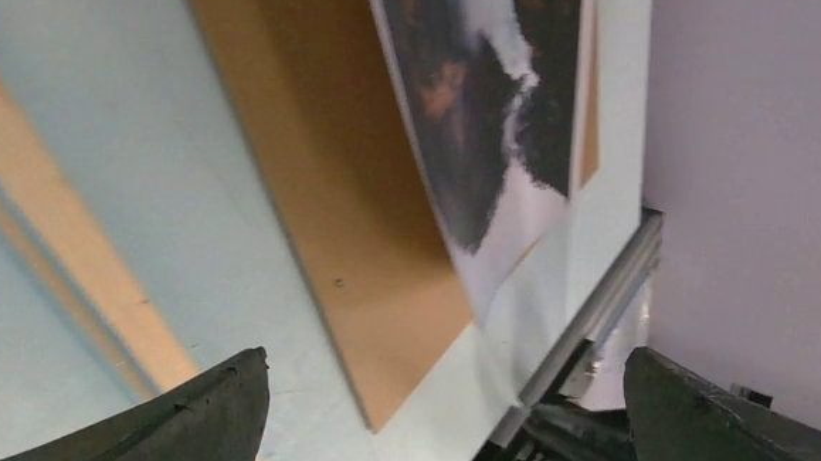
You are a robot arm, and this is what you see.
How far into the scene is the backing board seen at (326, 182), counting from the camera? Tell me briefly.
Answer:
Roughly 26.9cm from the viewpoint.
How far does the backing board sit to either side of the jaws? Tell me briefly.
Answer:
Best guess: 5.2cm left.
